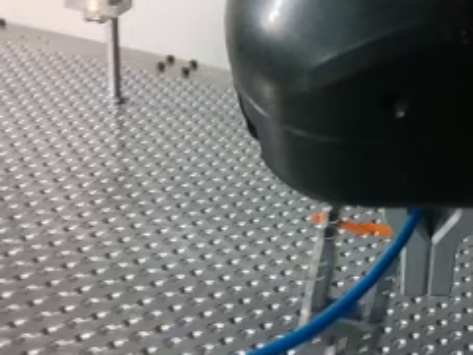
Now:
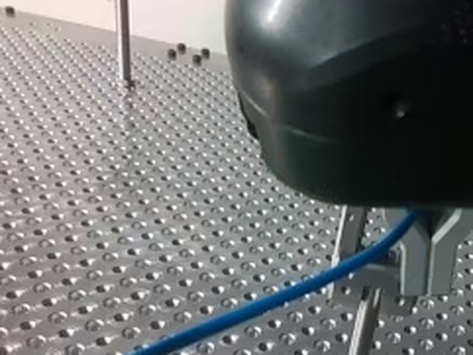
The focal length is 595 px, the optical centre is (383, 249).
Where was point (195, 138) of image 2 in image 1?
[184, 157]
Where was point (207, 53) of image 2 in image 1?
[194, 65]
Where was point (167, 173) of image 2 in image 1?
[158, 195]
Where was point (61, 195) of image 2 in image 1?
[56, 221]
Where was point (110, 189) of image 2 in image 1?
[103, 213]
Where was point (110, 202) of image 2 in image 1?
[103, 228]
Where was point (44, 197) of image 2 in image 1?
[40, 223]
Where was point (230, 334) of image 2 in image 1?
out of view
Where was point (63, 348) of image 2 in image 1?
out of view
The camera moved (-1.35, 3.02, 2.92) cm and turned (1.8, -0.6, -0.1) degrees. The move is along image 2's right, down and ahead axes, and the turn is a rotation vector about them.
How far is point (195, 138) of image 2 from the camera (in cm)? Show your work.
Same point in image 1: (184, 157)
Lens distortion: small
With the camera's turn undone = (184, 157) rotated by (-1.8, 0.6, 0.1) degrees = (192, 176)
Parallax in y = 176 − 138 = 38 px
Pixels from centre = 176 − 249 = -73 px
Depth = (focal length × move down − pixels from centre × move ahead) / parallax = (595 × 3.02 − (-73) × 2.92) / 38 = (1796.9 − (-213.16)) / 38 = 2010.06 / 38 = 52.9 cm
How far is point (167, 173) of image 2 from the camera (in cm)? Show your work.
Same point in image 1: (158, 195)
Lens distortion: small
With the camera's turn undone = (158, 195) rotated by (-1.8, 0.6, 0.1) degrees = (166, 214)
Parallax in y = 214 − 173 = 41 px
Pixels from centre = 214 − 249 = -35 px
Depth = (focal length × move down − pixels from centre × move ahead) / parallax = (595 × 3.02 − (-35) × 2.92) / 41 = (1796.9 − (-102.2)) / 41 = 1899.1 / 41 = 46.3 cm
